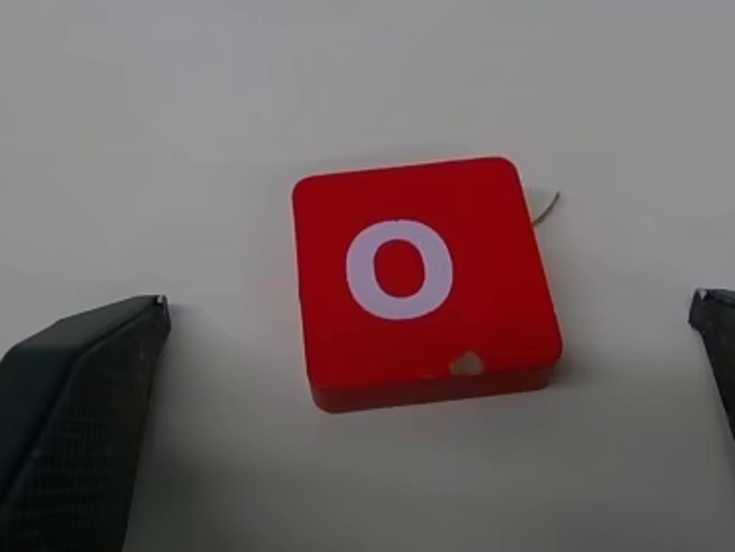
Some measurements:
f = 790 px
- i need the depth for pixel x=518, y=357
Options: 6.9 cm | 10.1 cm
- 10.1 cm
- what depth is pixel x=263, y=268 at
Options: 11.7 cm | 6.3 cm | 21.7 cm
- 11.7 cm
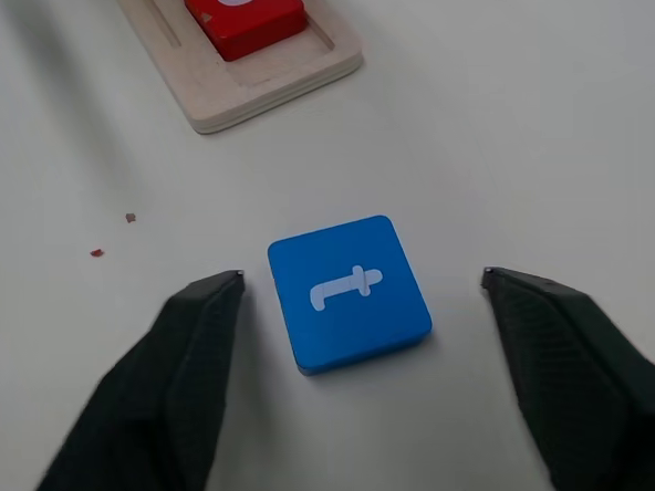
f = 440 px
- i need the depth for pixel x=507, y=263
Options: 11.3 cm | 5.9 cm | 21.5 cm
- 11.3 cm
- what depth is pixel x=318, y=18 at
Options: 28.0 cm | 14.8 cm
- 14.8 cm
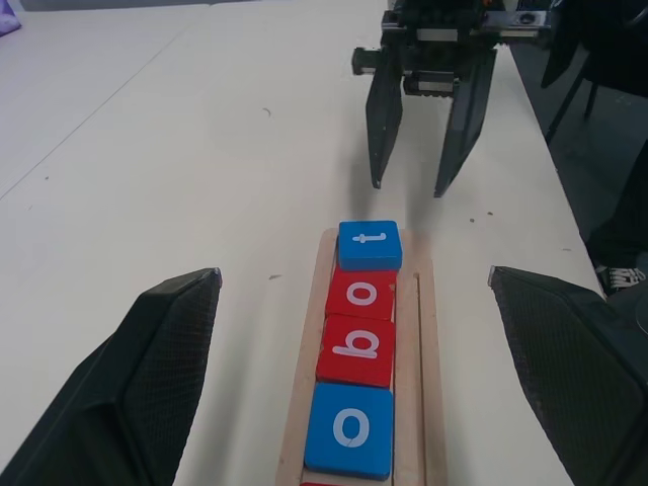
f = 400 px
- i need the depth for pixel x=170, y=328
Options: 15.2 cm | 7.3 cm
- 7.3 cm
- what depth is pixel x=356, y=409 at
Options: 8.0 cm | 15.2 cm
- 15.2 cm
